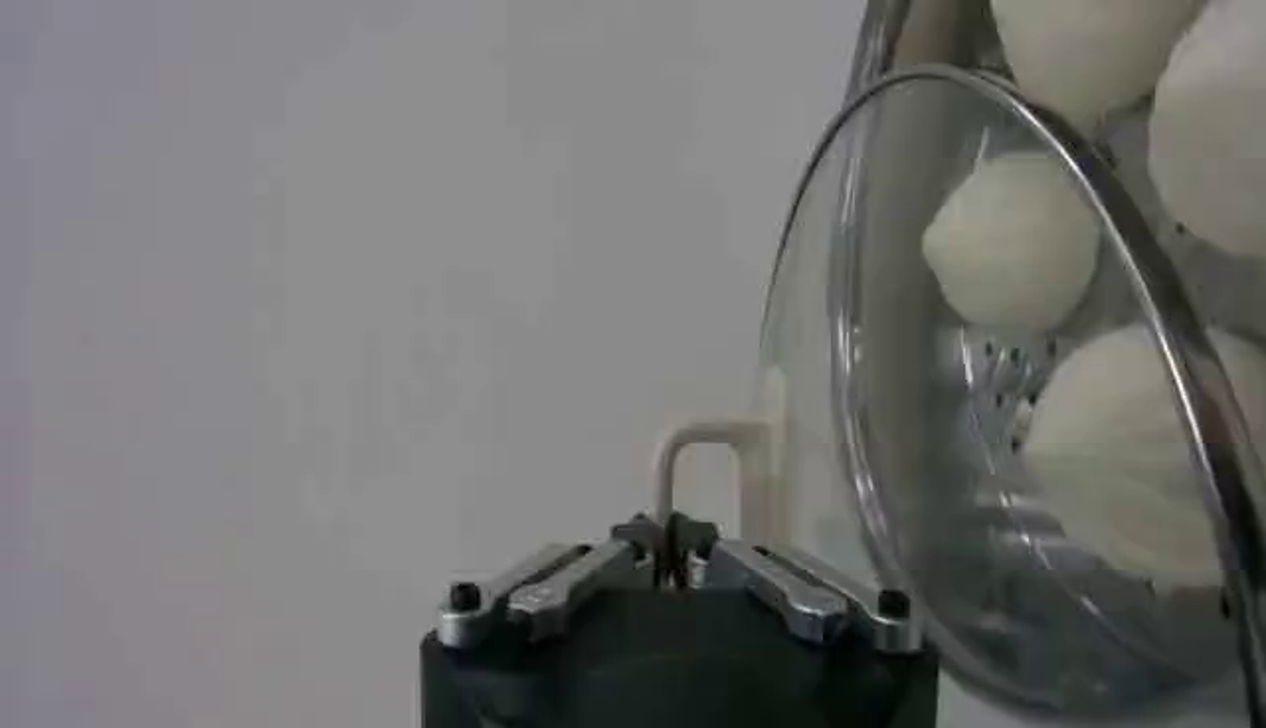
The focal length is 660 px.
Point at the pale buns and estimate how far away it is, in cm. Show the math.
Position in the image: (1013, 242)
Edge pixels: (952, 194), (1084, 296)
Span in pixels = sqrt((1084 - 952)**2 + (296 - 194)**2) = 167 px
Actual span ~ 6.5 cm
Depth = focal length * actual span / span in pixels = 660 * 6.5 / 167 = 25.7 cm
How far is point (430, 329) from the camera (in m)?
0.51
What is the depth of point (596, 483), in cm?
49.7
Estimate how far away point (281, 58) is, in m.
0.53
